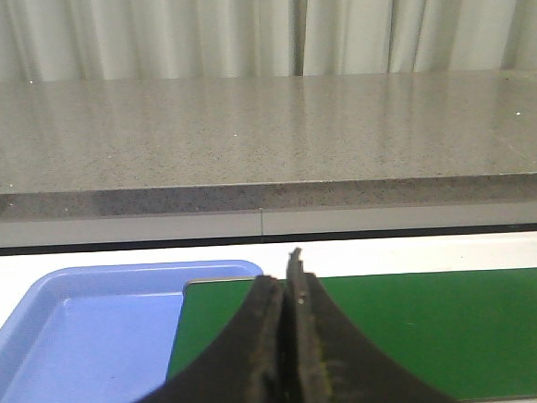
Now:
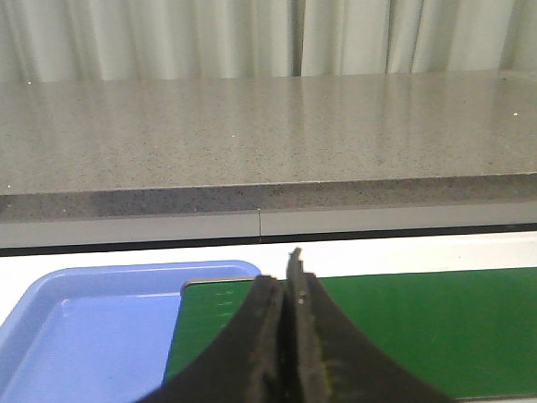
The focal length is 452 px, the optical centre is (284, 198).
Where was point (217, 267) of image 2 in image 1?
[219, 267]
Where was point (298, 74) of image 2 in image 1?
[299, 73]
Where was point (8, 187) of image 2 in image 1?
[10, 186]
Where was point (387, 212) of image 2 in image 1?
[389, 211]
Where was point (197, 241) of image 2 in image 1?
[198, 241]
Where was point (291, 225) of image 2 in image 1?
[293, 225]
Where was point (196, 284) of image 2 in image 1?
[198, 283]
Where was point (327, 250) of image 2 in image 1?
[329, 249]
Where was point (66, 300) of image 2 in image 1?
[67, 300]
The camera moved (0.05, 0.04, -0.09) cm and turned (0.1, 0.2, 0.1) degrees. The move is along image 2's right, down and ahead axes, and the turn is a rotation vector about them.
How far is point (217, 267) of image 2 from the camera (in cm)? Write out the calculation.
In image 1: (219, 267)
Lens distortion: small
With the camera's turn undone = (219, 267) rotated by (-0.1, -0.2, -0.1) degrees = (217, 268)
Disparity in y = 268 − 267 = 1 px, too small to triangulate
Depth ≈ 53.9 cm
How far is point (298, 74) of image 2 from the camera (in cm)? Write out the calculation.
In image 1: (299, 73)
Lens distortion: small
With the camera's turn undone = (299, 73) rotated by (-0.1, -0.2, -0.1) degrees = (297, 74)
Disparity in x = 297 − 298 = -1 px, too small to triangulate
Depth ≈ 118.7 cm
